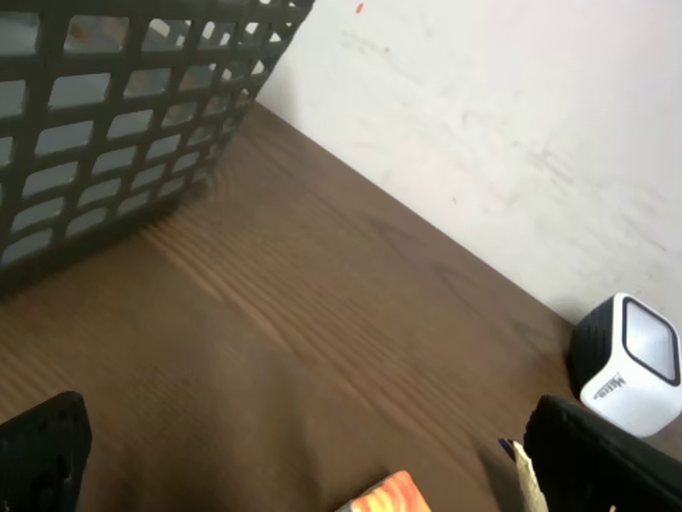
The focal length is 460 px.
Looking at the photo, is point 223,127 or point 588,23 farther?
point 588,23

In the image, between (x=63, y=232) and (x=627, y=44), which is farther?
(x=627, y=44)

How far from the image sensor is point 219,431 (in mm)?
254

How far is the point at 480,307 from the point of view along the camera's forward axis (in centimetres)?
52.3

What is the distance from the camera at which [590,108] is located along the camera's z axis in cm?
51.9

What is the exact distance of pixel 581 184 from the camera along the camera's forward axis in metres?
0.553

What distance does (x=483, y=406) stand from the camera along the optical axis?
39.8 cm

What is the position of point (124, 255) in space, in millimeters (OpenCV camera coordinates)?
(-149, -1, 306)

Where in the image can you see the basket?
(34, 142)

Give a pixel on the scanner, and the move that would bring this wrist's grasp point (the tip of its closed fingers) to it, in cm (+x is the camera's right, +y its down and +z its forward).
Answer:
(628,361), offset (28.6, 6.9, 37.0)

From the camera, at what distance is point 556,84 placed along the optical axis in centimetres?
51.8

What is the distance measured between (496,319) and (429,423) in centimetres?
21.0

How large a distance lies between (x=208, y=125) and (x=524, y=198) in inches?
16.81

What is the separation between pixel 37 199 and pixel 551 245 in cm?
56.4

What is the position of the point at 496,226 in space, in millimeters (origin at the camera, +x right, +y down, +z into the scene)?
(197, -37, 603)

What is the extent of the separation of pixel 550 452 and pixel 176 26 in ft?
0.648

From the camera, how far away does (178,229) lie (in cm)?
35.4

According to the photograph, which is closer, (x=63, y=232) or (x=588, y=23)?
(x=63, y=232)

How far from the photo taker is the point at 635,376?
46.2 centimetres
